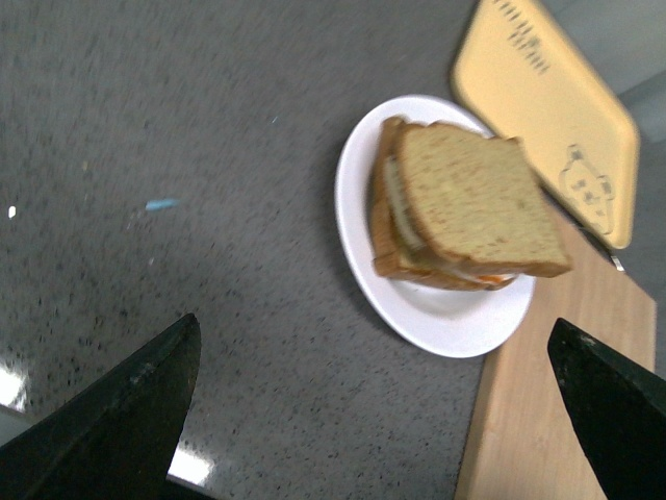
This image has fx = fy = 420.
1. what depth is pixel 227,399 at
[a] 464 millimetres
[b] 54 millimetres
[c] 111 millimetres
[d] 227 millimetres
[d] 227 millimetres
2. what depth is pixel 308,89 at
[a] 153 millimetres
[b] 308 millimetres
[b] 308 millimetres
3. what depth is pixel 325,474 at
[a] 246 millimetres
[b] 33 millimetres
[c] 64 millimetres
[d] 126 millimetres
[a] 246 millimetres
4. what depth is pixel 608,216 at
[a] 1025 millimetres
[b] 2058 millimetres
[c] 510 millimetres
[c] 510 millimetres
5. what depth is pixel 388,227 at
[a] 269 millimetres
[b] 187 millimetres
[a] 269 millimetres
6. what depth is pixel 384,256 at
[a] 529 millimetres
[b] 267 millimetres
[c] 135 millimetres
[b] 267 millimetres
